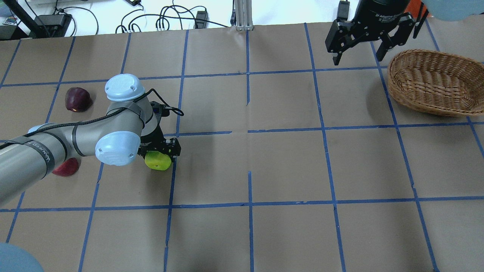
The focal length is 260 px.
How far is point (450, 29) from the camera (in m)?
1.01
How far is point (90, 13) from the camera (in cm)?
128.5
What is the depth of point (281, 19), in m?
1.19
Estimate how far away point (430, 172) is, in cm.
79.7
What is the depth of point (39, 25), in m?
1.22
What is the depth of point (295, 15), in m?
1.20
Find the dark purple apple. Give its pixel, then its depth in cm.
(77, 99), 91.2 cm
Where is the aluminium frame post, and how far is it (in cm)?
(243, 8), 96.7 cm
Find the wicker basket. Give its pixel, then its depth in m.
(440, 83), 0.899 m
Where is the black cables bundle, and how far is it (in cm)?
(162, 19), 118.6 cm
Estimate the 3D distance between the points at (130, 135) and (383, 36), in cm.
51.8
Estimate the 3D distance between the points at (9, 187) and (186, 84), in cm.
66.3
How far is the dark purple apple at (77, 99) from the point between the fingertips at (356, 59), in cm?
88.7
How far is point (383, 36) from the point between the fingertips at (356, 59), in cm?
8.5
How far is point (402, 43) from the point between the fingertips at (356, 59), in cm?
8.6
